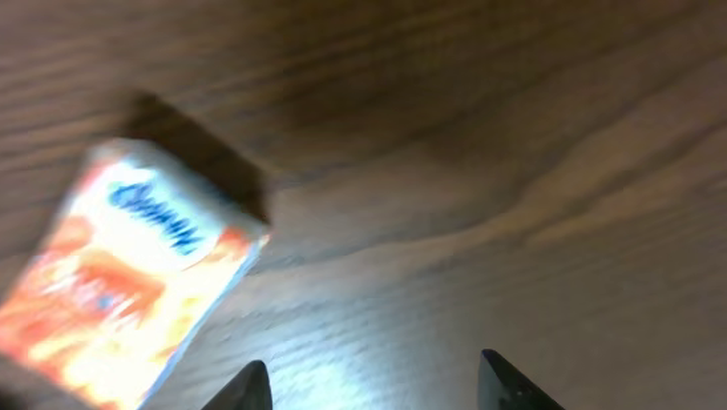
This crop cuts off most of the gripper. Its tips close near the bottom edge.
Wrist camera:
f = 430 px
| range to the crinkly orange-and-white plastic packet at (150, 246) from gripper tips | 3.1 inches. |
